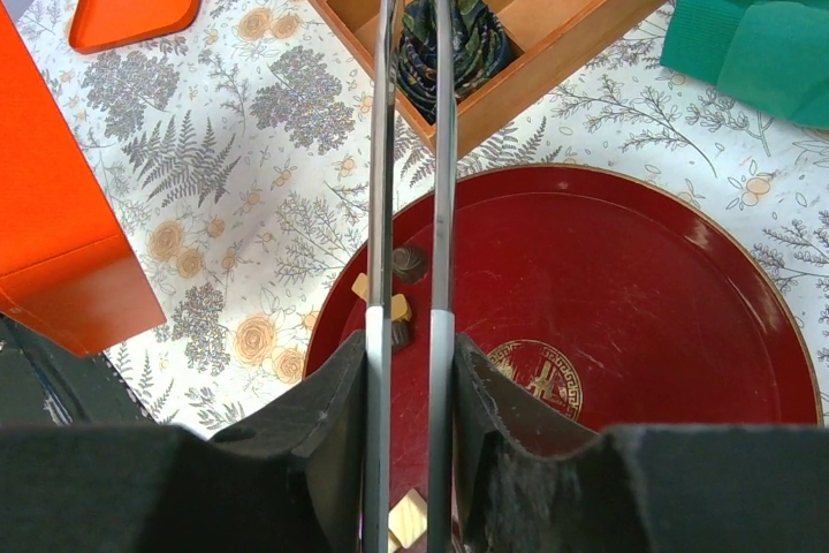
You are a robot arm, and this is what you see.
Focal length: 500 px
From the camera's own point of view, is the box at pixel <560, 29> toward its left or right?
(1) left (2) right
(2) right
If the camera panned right, would the round red lacquered plate at pixel <617, 304>'s distance from the centre of the view grow?
(1) no (2) yes
(1) no
Were the photo reflected across its vertical midline, where would the box at pixel <560, 29> end up, left or right?
(1) left (2) right
(1) left
